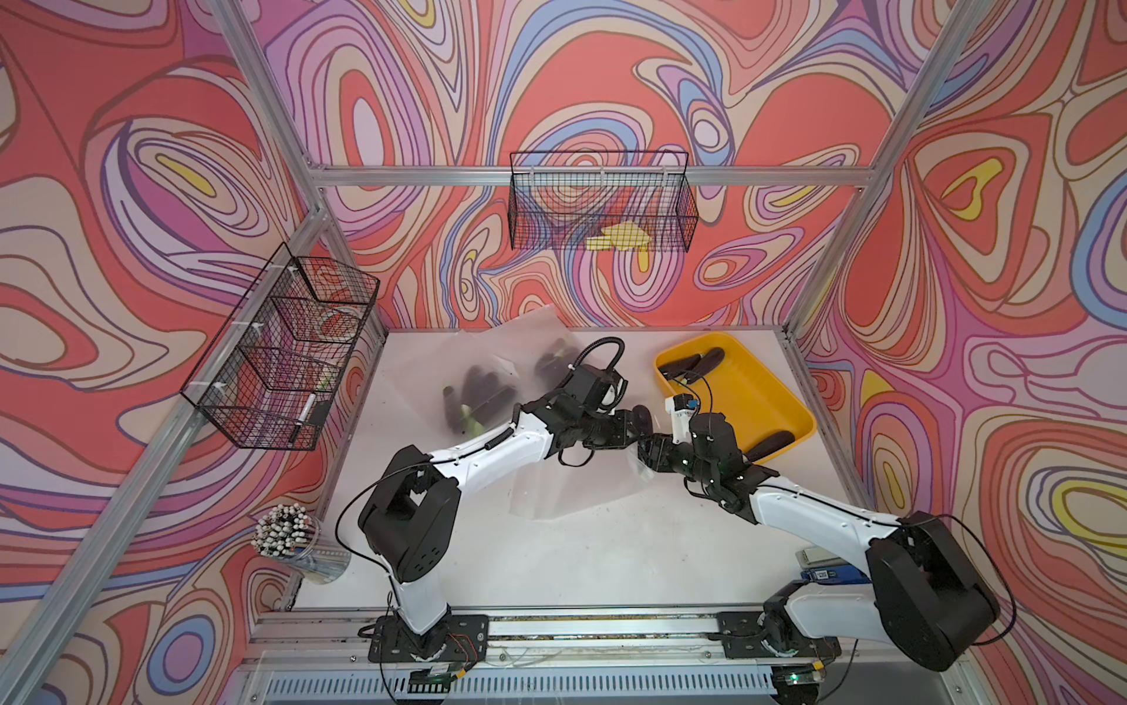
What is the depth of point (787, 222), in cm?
102.5
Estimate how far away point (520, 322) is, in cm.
121.4
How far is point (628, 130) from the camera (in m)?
0.87
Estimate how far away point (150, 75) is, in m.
0.57
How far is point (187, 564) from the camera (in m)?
0.63
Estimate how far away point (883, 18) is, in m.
0.73
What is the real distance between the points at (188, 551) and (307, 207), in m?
0.69
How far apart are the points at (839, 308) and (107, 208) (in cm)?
133.5
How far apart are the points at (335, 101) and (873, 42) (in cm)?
98.1
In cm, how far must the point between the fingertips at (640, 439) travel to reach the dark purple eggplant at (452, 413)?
45.3
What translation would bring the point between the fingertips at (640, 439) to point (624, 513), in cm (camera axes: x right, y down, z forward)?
-2.3, 16.3, 5.6
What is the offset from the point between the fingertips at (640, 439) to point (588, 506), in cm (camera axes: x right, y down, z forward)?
-9.8, 15.0, 6.2
